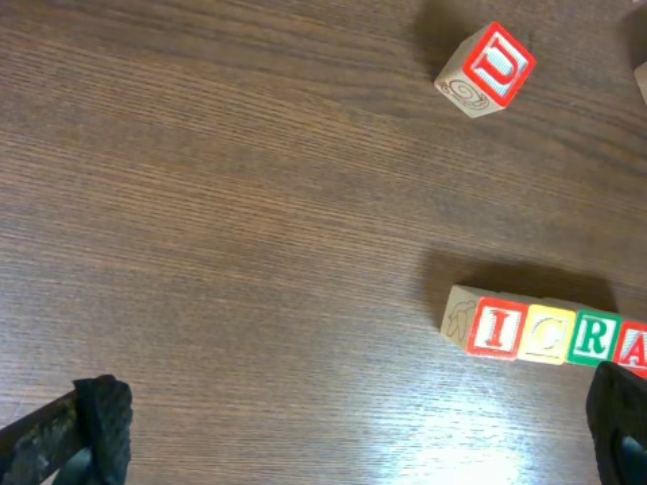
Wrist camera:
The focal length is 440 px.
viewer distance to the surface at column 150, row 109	208 millimeters.
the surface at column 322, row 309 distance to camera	232 millimeters.
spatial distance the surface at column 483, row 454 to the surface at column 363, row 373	97 millimeters.
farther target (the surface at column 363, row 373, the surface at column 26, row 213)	The surface at column 363, row 373.
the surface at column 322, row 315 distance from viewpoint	233 millimeters.
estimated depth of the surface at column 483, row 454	261 millimeters.
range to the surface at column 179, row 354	222 millimeters.
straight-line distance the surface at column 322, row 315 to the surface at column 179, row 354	74 millimeters.
